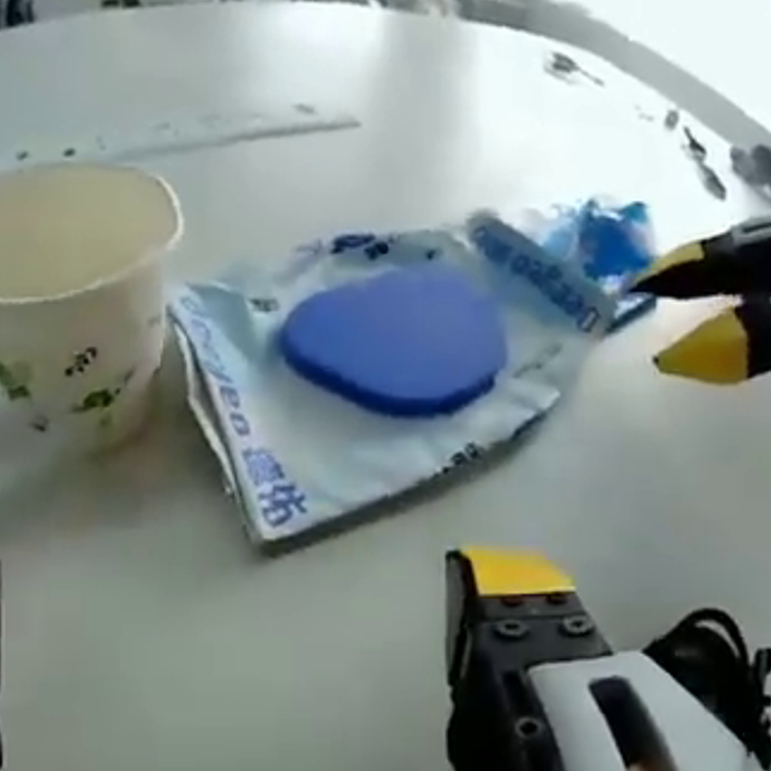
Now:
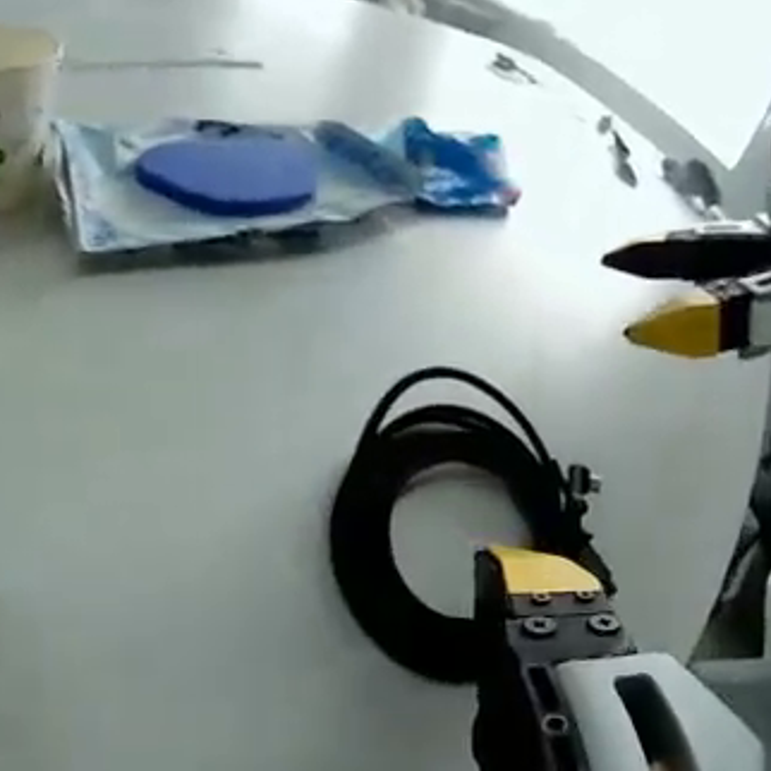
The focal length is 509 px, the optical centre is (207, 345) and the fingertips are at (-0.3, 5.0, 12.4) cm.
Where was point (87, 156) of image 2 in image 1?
[219, 338]
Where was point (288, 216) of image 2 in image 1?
[492, 404]
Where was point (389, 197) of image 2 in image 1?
[586, 338]
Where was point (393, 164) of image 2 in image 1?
[576, 282]
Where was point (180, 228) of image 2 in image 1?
[376, 460]
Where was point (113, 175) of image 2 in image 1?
[259, 364]
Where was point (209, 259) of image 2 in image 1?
[420, 499]
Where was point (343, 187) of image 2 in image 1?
[532, 331]
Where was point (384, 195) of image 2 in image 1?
[580, 336]
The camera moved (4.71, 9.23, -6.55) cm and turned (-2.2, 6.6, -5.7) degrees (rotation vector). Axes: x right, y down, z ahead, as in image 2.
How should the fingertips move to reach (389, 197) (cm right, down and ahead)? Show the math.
Same point in image 1: (586, 338)
Lens distortion: too large to triangulate
Estimated depth: about 28.0 cm
Right of the camera: about 10.8 cm
Down from the camera: about -8.8 cm
From the fingertips = (right, down, depth) - fingertips = (10.8, -8.8, 28.0) - (-0.3, 5.0, 12.4) = (11.1, -13.8, 15.6) cm
Would closing now pinch that exact spot? no
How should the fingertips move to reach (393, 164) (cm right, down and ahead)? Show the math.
Same point in image 1: (576, 282)
Lens distortion: too large to triangulate
Estimated depth: about 28.9 cm
Right of the camera: about 11.7 cm
Down from the camera: about -11.4 cm
From the fingertips = (right, down, depth) - fingertips = (11.7, -11.4, 28.9) - (-0.3, 5.0, 12.4) = (12.0, -16.4, 16.5) cm
Would closing now pinch that exact spot? no
